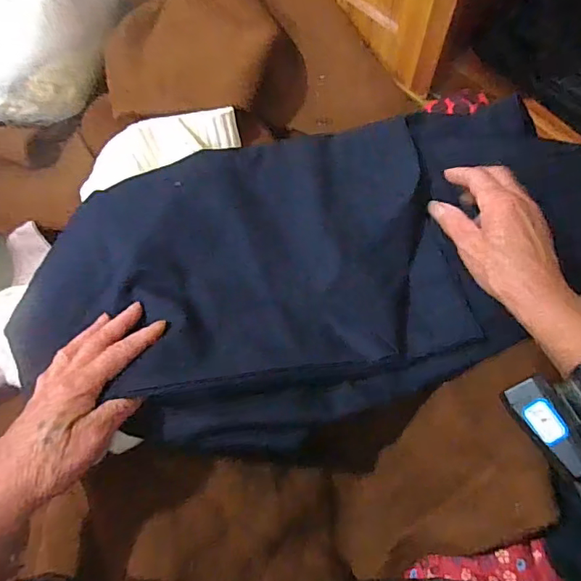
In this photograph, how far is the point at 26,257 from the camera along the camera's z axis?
603mm

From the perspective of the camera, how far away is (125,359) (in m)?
0.369

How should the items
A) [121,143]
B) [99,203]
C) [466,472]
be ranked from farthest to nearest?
1. [121,143]
2. [99,203]
3. [466,472]

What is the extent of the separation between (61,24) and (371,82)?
33.7 centimetres

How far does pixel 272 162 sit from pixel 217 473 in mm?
275

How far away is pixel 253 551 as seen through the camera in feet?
1.318

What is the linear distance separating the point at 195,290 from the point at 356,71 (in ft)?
1.119

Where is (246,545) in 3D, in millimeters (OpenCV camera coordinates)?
(-31, 203, 401)

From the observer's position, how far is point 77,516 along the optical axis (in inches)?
15.94

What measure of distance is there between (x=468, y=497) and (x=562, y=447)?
9.8 centimetres

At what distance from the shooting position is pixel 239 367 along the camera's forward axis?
39.3 centimetres

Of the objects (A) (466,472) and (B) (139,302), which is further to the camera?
(B) (139,302)

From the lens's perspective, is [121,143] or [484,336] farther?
[121,143]

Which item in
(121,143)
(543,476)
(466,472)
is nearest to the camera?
(543,476)

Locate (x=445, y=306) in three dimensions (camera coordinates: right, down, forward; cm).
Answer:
(13.6, 1.4, 41.2)

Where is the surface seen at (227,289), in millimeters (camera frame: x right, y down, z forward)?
(-51, -1, 429)

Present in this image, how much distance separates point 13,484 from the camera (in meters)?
0.314

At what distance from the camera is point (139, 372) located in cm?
37.2

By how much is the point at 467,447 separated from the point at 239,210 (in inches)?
11.08

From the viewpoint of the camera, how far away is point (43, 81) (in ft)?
1.833

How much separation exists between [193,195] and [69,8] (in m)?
0.269

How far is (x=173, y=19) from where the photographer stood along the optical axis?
55.9cm

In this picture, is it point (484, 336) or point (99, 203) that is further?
point (99, 203)
